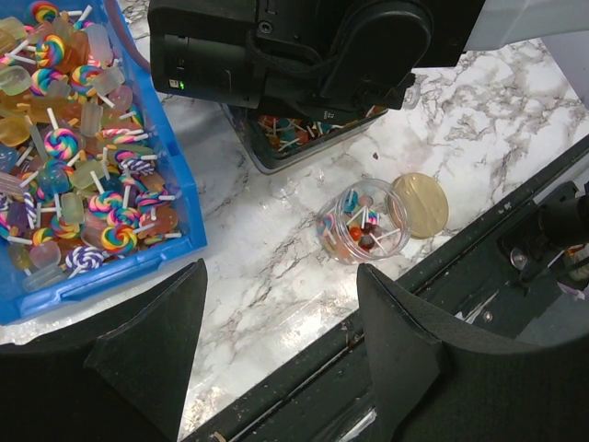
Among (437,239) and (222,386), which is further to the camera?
(437,239)

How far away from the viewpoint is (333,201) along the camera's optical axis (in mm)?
413

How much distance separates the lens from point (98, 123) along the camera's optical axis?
29.5 centimetres

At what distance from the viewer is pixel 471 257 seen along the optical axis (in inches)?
18.41

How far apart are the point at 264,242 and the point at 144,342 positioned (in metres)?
0.29

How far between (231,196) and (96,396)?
319mm

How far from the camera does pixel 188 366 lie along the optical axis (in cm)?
12.4

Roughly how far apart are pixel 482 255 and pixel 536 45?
423mm

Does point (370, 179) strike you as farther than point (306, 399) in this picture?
Yes

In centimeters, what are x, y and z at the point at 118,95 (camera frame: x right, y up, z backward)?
(-14.7, 10.7, -29.3)

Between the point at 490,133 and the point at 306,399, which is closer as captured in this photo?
the point at 306,399

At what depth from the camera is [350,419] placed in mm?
365

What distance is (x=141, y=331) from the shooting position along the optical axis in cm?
8.7

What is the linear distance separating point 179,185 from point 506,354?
0.24 meters

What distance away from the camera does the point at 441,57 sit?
162mm

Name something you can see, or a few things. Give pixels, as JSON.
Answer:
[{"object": "small clear jar", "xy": [362, 224]}]

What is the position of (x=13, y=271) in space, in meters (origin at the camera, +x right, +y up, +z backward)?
(-0.221, -0.035, -0.277)

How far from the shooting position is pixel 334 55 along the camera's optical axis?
0.514 feet
